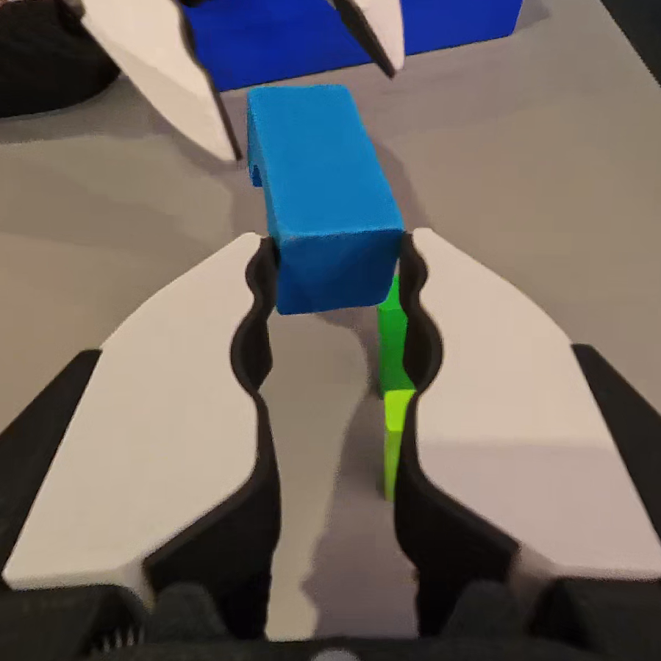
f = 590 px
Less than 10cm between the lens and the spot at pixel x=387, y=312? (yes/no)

no

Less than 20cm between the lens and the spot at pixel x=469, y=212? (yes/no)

no

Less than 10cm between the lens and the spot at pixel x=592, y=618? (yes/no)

yes

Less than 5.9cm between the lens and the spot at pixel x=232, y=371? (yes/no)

no

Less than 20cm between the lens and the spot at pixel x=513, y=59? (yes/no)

no

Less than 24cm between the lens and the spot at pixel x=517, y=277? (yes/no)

no

